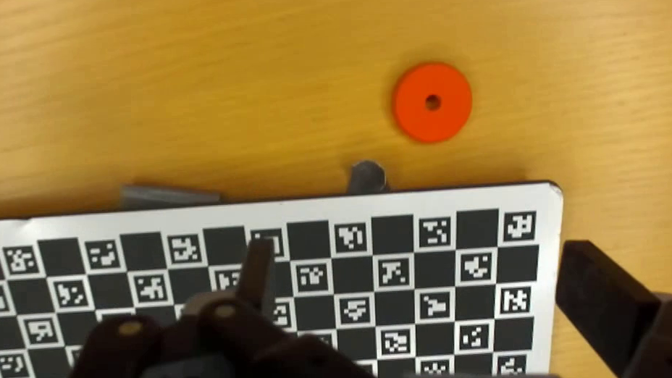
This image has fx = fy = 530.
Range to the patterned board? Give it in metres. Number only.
0.261
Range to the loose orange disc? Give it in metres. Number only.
0.252
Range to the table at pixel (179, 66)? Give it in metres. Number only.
0.253
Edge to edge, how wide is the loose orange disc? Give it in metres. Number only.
0.036
